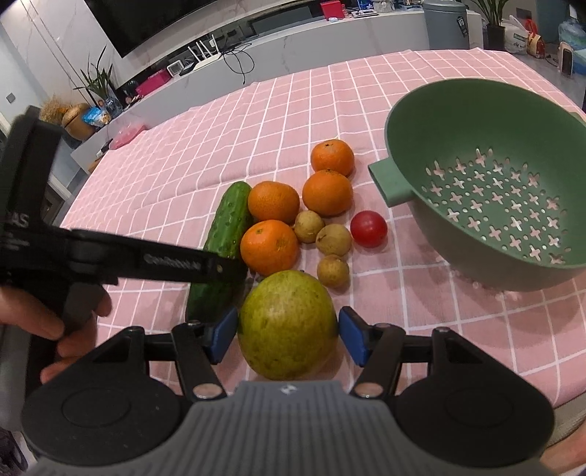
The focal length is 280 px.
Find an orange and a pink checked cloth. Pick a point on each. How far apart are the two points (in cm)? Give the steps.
Orange: at (269, 246), depth ≈ 21.0 cm
Pink checked cloth: at (159, 187), depth ≈ 41.3 cm
Offset in the image plane ≈ 22.3 cm
Depth offset = 41.3 − 21.0 = 20.3 cm
Straight-line distance = √(offset in the image plane² + depth offset²) = √(22.3² + 20.3²) = 30.2 cm
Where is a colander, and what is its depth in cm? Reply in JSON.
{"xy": [487, 164], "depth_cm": 21.2}
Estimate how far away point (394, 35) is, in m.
1.143
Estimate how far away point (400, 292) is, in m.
0.192
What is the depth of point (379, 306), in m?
0.192
